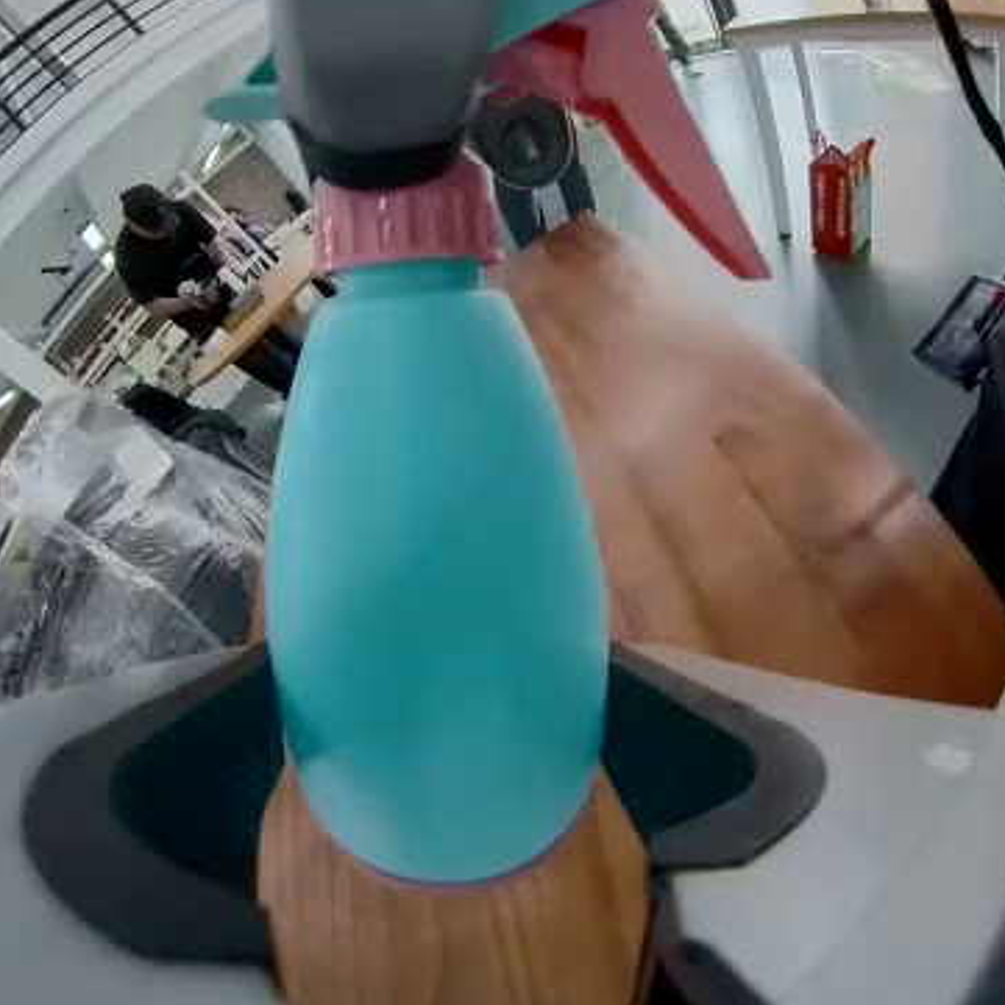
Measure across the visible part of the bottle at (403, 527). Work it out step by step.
True size ~ 5.2 cm
Edge pixels: (269, 552), (584, 495)
Apparent size = sqrt((584 - 269)**2 + (552 - 495)**2) = 320 px
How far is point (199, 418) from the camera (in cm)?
140.8
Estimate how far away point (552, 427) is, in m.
0.065
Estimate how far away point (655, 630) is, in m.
0.224
